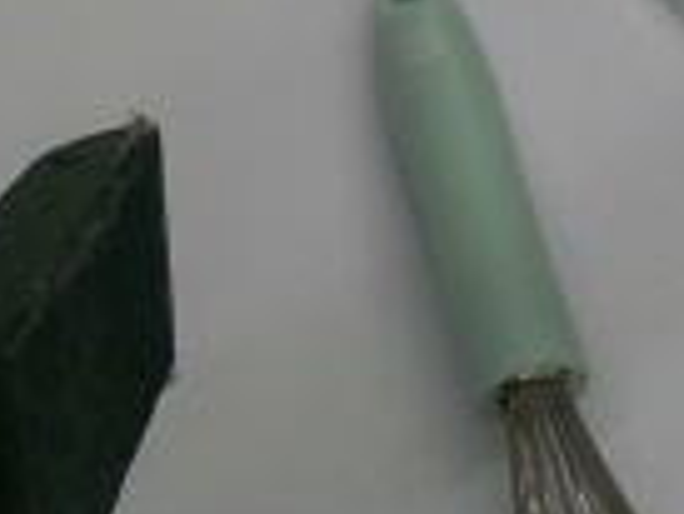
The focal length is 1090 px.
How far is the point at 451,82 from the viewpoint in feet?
0.760

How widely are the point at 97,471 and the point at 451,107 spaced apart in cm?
15.6

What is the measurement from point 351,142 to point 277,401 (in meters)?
0.065

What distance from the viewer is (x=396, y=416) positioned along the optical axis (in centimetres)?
21.6

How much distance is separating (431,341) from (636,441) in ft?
0.146

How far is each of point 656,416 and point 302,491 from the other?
2.79 inches

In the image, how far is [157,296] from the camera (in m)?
0.099

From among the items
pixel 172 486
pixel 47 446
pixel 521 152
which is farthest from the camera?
pixel 521 152

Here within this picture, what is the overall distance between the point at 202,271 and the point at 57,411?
0.155 metres

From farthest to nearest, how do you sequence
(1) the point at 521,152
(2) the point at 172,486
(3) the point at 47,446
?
(1) the point at 521,152 → (2) the point at 172,486 → (3) the point at 47,446

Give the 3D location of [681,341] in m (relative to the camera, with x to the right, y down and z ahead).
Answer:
(0.071, 0.017, 0.225)

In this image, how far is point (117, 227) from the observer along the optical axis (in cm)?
8.8

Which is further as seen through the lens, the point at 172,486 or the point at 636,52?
the point at 636,52

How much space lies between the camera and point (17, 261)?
79 millimetres

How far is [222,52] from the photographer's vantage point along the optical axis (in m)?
0.263

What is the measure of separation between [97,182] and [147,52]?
7.15 inches

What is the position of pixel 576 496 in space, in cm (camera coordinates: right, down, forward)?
(4.1, 4.1, 19.1)

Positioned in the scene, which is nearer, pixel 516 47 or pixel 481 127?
pixel 481 127

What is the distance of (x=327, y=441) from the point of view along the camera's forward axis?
8.40 inches

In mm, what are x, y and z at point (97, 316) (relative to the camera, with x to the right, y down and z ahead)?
(-19, 4, 85)

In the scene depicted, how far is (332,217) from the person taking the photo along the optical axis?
0.785ft

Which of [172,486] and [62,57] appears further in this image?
[62,57]

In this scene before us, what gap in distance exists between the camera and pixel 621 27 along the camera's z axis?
0.889 ft
